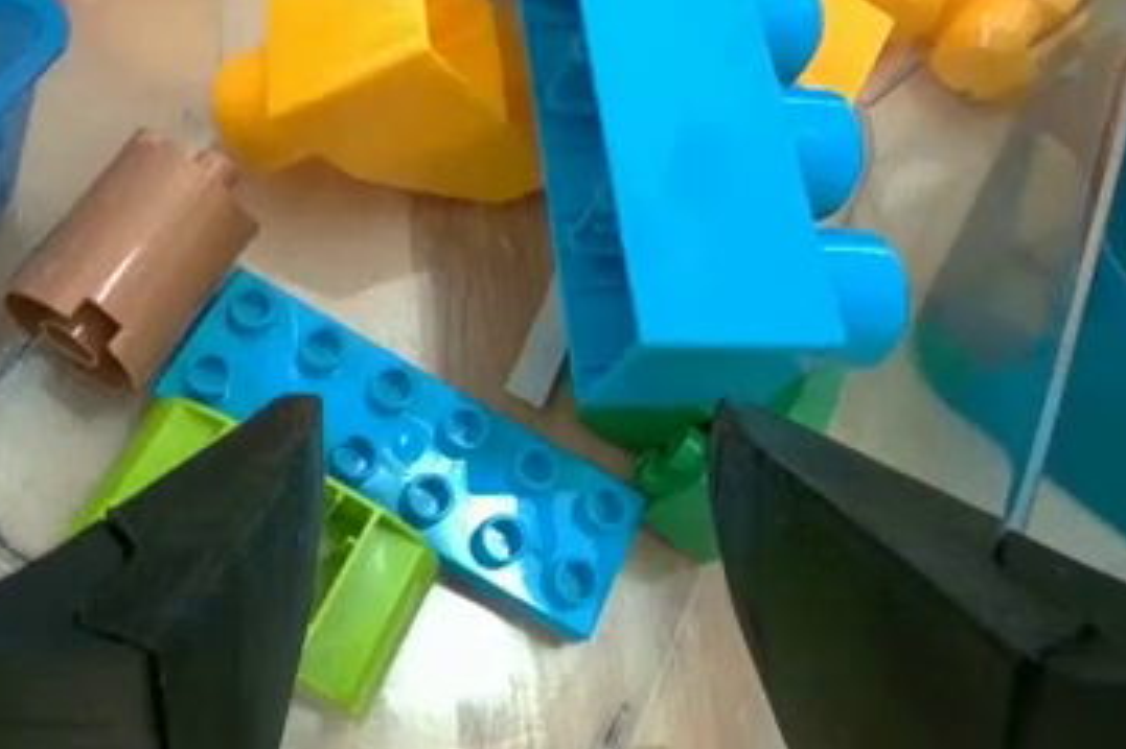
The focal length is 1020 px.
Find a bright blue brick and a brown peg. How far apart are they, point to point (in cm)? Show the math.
Bright blue brick: at (525, 515), depth ≈ 20.2 cm
Brown peg: at (120, 277), depth ≈ 18.3 cm
Gap across the image ≈ 8.8 cm
Depth gap = 20.2 − 18.3 = 1.9 cm
Distance = √(gap across the image² + depth gap²) = √(8.8² + 1.9²) = 9.0 cm
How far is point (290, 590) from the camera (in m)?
0.089
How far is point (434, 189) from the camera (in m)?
0.235
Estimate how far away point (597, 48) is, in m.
0.189
